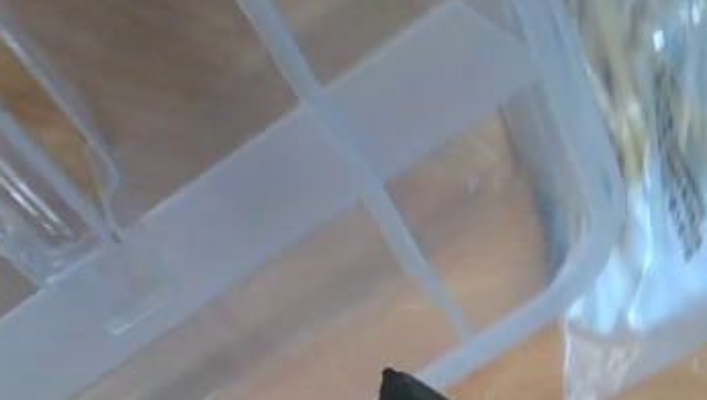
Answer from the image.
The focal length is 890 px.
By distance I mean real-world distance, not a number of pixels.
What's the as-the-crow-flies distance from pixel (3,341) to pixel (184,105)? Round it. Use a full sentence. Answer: Taking depth into account, pixel (3,341) and pixel (184,105) are 6 centimeters apart.
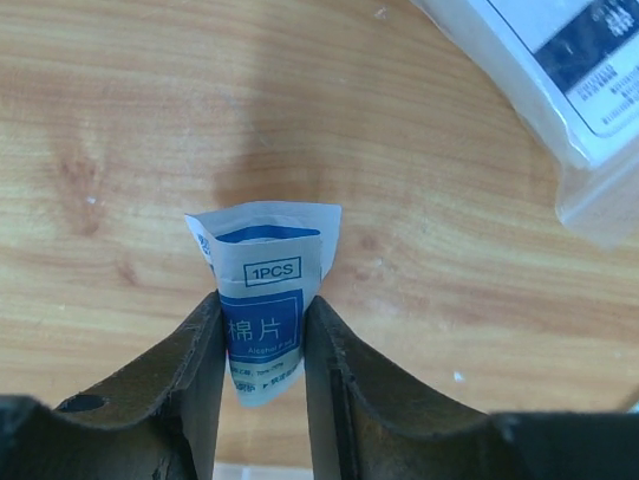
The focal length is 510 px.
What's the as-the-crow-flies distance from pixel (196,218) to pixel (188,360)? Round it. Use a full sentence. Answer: Taking depth into account, pixel (196,218) and pixel (188,360) are 5 centimeters apart.
